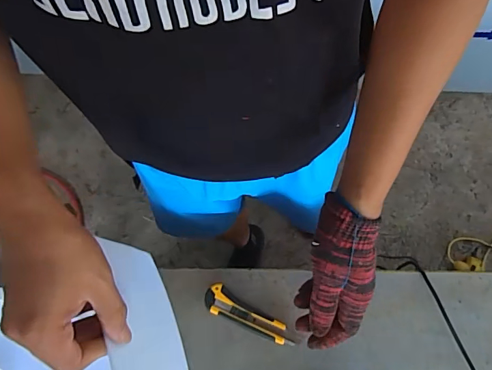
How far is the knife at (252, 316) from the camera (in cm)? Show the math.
Edges: (207, 289), (293, 345)
True size across the line of sight ≈ 15.8 cm
Size in the image = √((293 − 207)² + (345 − 289)²) = 103 px
Focal length ≈ 420 px
Depth = focal length × true size / size in the image = 420 × 15.8 / 103 = 64.4 cm
